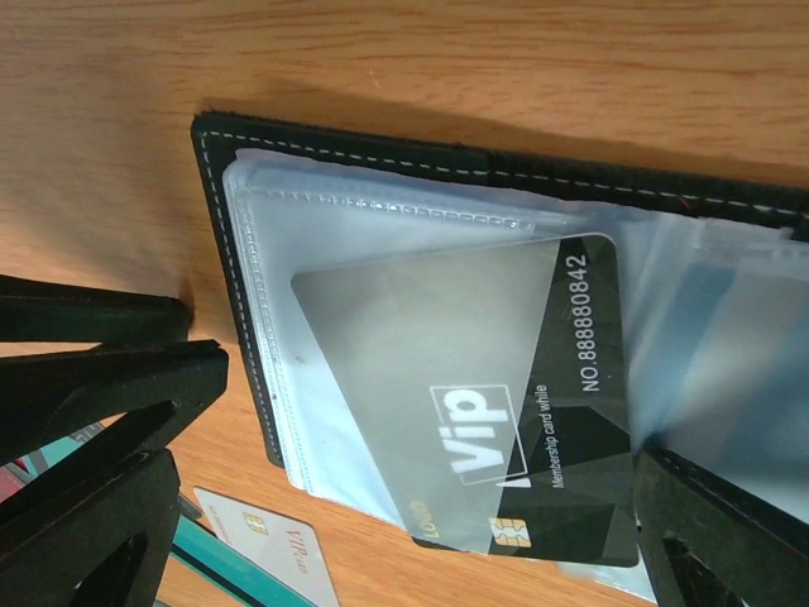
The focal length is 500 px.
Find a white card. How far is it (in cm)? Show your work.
Location: (282, 544)
Endpoints: (199, 488), (329, 576)
Size in the image = sqrt((329 - 199)^2 + (576 - 488)^2) = 157 px
True size: about 6.0 cm
Distance from the camera = focal length * true size / size in the image = 500 * 6.0 / 157 = 19.1 cm
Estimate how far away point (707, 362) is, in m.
0.08
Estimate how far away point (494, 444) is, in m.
0.10
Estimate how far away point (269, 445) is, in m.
0.15
